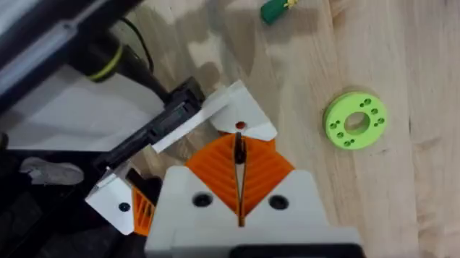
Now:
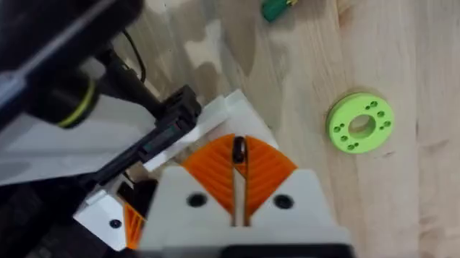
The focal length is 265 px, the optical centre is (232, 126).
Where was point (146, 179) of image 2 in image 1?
[150, 177]
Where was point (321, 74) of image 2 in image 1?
[317, 73]
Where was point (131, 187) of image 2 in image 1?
[139, 174]
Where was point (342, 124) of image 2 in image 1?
[338, 121]
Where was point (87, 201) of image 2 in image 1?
[98, 184]
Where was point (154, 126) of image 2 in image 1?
[163, 109]
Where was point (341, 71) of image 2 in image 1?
[335, 71]
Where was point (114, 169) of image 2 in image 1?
[125, 151]
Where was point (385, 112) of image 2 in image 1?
[379, 109]
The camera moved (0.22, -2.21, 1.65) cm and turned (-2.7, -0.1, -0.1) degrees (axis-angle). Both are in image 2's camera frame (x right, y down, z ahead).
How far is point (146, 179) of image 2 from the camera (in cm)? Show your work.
Same point in image 1: (150, 177)
Lens distortion: small
Without the rotation = (150, 177) rotated by (2.7, 0.1, 0.1) degrees = (151, 164)
Shift in y = 164 - 179 = -15 px
Pixels from centre = 164 - 126 = 38 px
Depth = (focal length × move down - pixels from centre × move ahead) / shift = (265 × (-2.21) - 38 × 1.65) / (-15) = (-585.65 - 62.7) / (-15) = -648.35 / (-15) = 43.2 cm
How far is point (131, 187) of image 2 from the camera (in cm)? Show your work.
Same point in image 1: (139, 174)
Lens distortion: small
Without the rotation = (139, 174) rotated by (2.7, 0.1, 0.1) degrees = (140, 161)
Shift in y = 161 - 187 = -26 px
Pixels from centre = 161 - 126 = 35 px
Depth = (focal length × move down - pixels from centre × move ahead) / shift = (265 × (-2.21) - 35 × 1.65) / (-26) = (-585.65 - 57.75) / (-26) = -643.4 / (-26) = 24.7 cm
